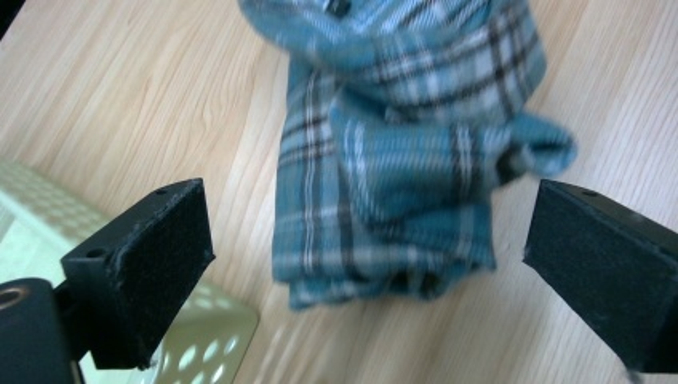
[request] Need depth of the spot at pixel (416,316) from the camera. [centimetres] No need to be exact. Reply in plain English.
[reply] Looking through the camera, the spot at pixel (416,316) is about 17 centimetres away.
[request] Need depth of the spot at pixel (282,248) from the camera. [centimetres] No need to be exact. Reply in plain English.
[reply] Looking through the camera, the spot at pixel (282,248) is about 13 centimetres away.
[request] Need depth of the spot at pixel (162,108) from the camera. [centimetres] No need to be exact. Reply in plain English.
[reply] Looking through the camera, the spot at pixel (162,108) is about 26 centimetres away.
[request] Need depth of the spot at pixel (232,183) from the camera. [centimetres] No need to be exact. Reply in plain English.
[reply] Looking through the camera, the spot at pixel (232,183) is about 22 centimetres away.
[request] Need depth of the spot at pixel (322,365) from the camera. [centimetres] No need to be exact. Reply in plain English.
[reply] Looking through the camera, the spot at pixel (322,365) is about 18 centimetres away.
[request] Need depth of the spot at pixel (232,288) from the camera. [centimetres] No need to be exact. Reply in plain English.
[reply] Looking through the camera, the spot at pixel (232,288) is about 20 centimetres away.
